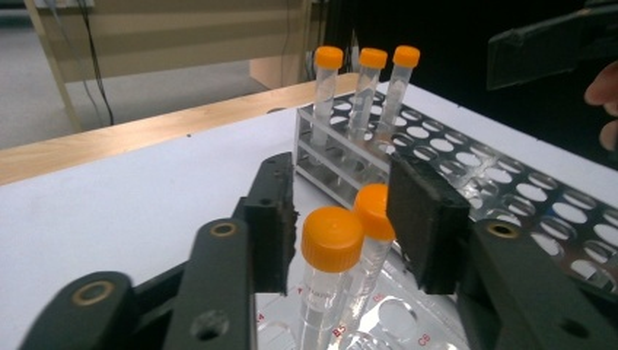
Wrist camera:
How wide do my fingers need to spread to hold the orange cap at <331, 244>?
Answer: 0.8 inches
